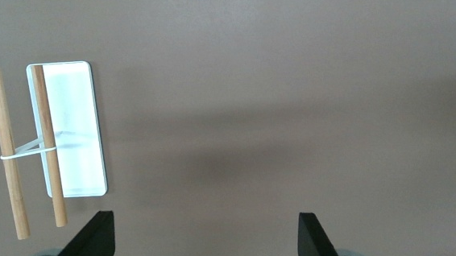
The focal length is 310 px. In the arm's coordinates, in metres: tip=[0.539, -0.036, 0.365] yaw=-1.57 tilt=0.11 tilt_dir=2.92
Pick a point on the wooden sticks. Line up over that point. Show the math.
Wooden sticks: pixel (8, 146)
Spot straight below the gripper: (226, 93)
Error right in the picture ≈ -0.287 m
Error up in the picture ≈ -0.041 m
Picture right, in the arm's axes = (cos(yaw), sin(yaw)) = (cos(-1.57), sin(-1.57)) = (0.001, -1.000)
Picture up, in the arm's axes = (-sin(yaw), cos(yaw)) = (1.000, 0.001)
Move = error right · picture right + error up · picture up = -0.287 · (0.001, -1.000) + (-0.041) · (1.000, 0.001) = (-0.041, 0.287) m
Goal = tip + move = (0.539, -0.036) + (-0.041, 0.287) = (0.498, 0.251) m
Length of the move = √((-0.041)² + 0.287²) = 0.290 m
Lined up to begin with (within 0.02 m)? 0.290 ≥ 0.02, so no
